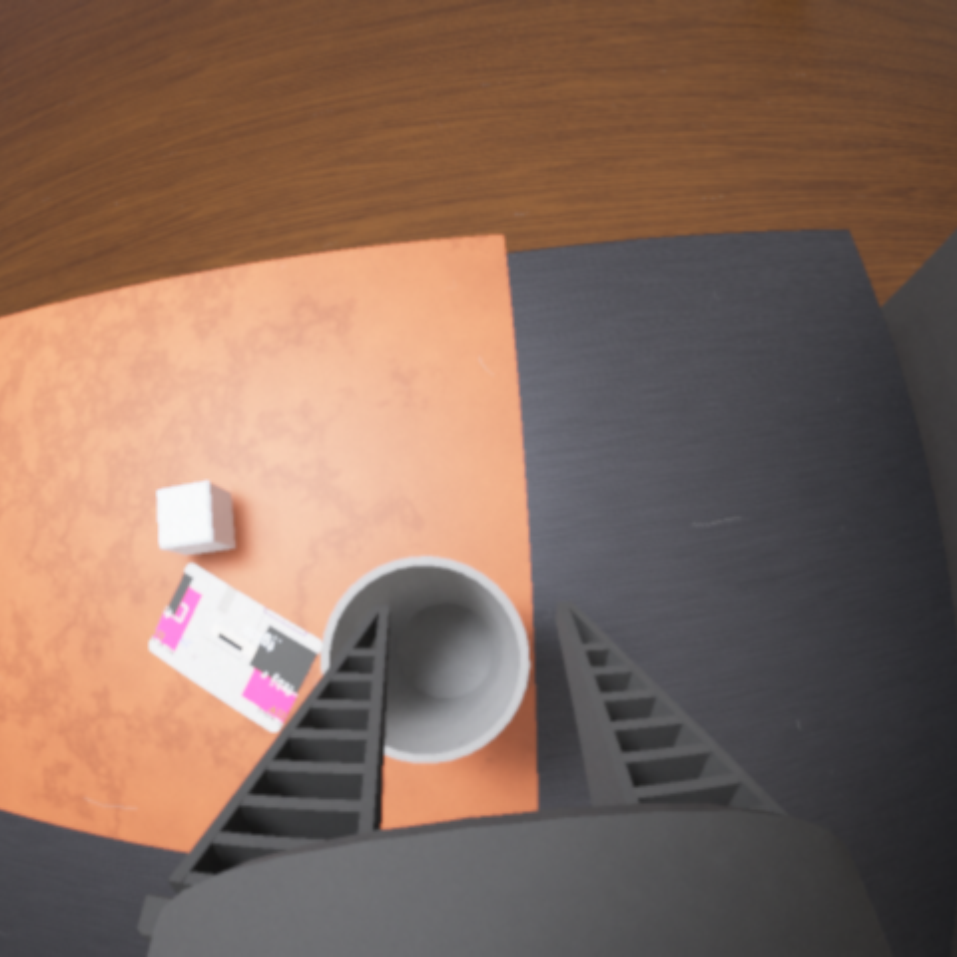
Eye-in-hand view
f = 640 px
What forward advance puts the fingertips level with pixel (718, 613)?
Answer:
~122 mm.
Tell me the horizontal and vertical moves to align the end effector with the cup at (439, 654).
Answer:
Left: 1 mm, then down: 129 mm.
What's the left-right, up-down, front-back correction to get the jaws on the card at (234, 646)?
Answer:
Left: 105 mm, then down: 140 mm, then forward: 137 mm.
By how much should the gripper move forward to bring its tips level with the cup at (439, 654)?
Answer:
~123 mm.
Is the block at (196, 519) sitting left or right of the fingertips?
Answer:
Left.
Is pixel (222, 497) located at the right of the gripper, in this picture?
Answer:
No.
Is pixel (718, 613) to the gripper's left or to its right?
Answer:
Right.
